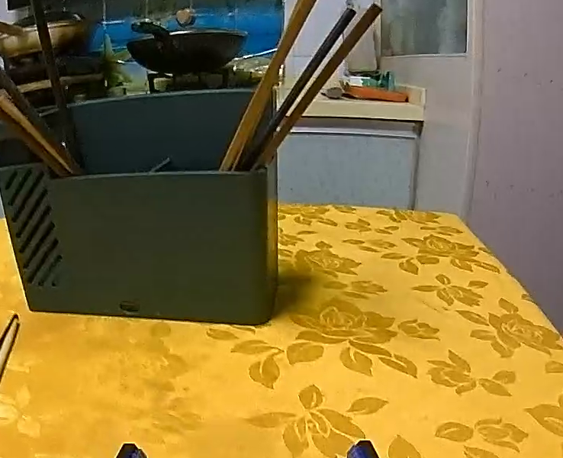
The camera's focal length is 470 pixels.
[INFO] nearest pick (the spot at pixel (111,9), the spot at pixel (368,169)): The spot at pixel (368,169).
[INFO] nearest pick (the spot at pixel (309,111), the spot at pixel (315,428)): The spot at pixel (315,428).
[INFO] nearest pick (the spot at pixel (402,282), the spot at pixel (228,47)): The spot at pixel (402,282).
